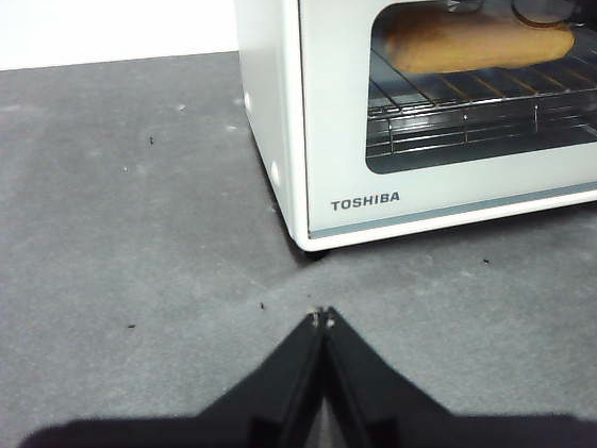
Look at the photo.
Which of the point at [109, 149] or the point at [213, 244] is the shorter distance from the camera?
The point at [213, 244].
Which is farther from the spot the photo was taken from, the point at [187, 96] or the point at [194, 329]?
The point at [187, 96].
How far is the point at [587, 156] from me, looking through this camera?
29.0 cm.
Find the depth of the point at [129, 322].
28.1 cm.
If I'm looking through this camera, how far away is the point at [307, 199]?
26.5 cm.
